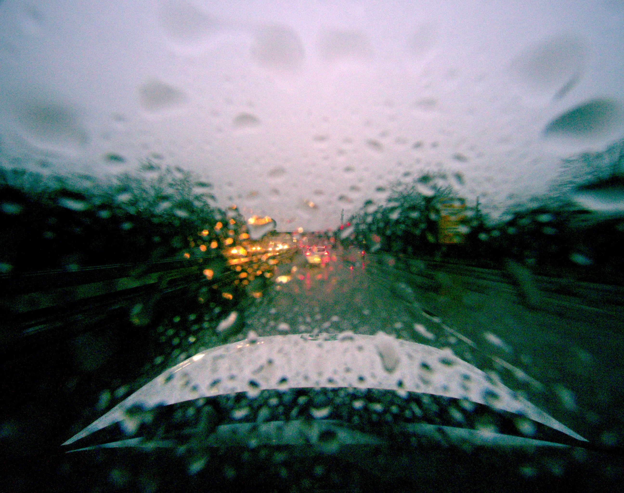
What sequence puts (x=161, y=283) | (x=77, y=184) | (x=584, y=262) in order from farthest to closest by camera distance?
(x=77, y=184)
(x=584, y=262)
(x=161, y=283)

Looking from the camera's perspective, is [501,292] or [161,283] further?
[501,292]

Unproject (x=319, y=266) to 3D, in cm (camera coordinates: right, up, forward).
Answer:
(18, -149, 1639)

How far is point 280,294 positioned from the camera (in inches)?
286

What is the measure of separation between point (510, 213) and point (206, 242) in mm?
44434

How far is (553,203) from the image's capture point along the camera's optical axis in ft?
55.4

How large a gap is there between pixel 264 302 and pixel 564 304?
7499 mm

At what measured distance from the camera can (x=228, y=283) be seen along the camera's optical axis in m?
8.34

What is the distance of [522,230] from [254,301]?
21.5 meters

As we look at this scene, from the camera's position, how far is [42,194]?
18486 mm

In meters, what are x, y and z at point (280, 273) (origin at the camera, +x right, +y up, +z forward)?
(-1.93, -1.50, 12.65)

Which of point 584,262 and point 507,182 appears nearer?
point 584,262

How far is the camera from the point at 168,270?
4.55m

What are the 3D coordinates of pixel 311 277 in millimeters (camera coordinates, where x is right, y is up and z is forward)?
(-373, -2272, 16346)

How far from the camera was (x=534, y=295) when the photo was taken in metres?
6.72

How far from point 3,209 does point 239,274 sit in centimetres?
2229

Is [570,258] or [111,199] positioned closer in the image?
[570,258]

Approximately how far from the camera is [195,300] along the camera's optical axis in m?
5.85

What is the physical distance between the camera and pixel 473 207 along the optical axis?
2094 centimetres

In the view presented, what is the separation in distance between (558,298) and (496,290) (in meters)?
16.4

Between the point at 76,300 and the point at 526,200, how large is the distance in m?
25.7

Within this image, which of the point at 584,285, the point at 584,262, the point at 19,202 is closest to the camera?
the point at 584,285

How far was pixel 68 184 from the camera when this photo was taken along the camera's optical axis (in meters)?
21.4
